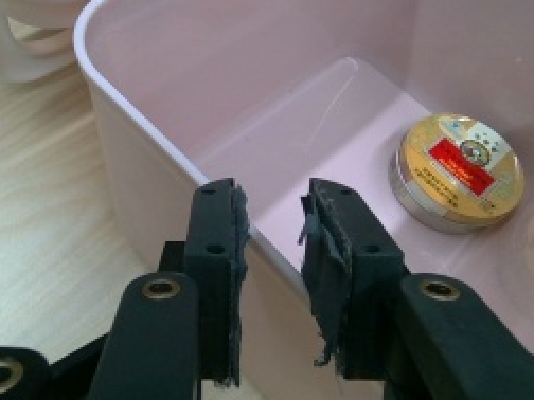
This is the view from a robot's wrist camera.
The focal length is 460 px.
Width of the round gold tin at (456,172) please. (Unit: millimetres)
68 millimetres.
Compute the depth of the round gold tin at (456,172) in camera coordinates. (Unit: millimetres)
250 millimetres.
